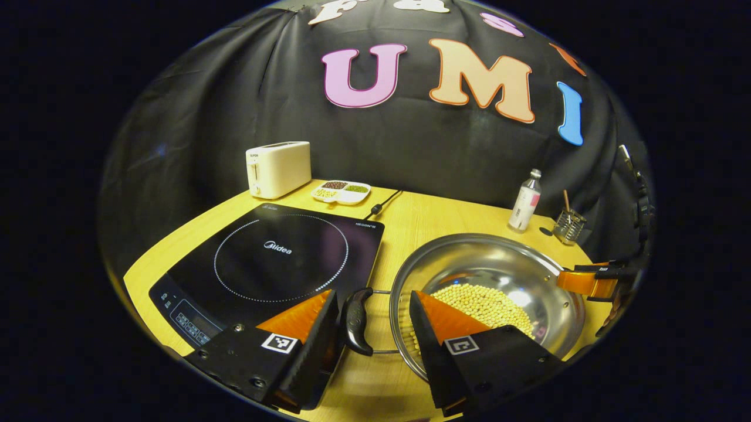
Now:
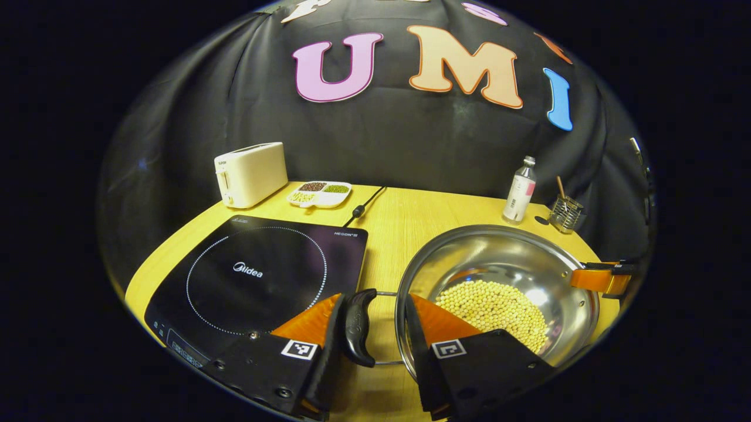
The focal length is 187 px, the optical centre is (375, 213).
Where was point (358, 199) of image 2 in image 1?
[376, 199]
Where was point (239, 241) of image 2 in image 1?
[269, 224]
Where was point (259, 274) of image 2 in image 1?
[288, 251]
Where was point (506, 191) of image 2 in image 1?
[513, 202]
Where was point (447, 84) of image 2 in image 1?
[464, 98]
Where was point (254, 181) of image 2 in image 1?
[282, 175]
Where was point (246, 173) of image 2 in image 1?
[275, 167]
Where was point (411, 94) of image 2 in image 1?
[431, 105]
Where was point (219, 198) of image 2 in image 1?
[246, 188]
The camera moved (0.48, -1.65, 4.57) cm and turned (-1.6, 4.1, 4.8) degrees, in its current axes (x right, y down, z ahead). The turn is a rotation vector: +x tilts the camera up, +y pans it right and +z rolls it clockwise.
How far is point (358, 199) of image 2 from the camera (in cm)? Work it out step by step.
In image 1: (376, 199)
Lens distortion: small
Without the rotation = (376, 199) rotated by (1.6, -4.1, -4.8) degrees = (361, 194)
Parallax in y = 194 - 199 = -5 px, too small to triangulate
Depth: about 49.5 cm
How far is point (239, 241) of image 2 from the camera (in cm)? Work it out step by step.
In image 1: (269, 224)
Lens distortion: too large to triangulate
Depth: about 22.6 cm
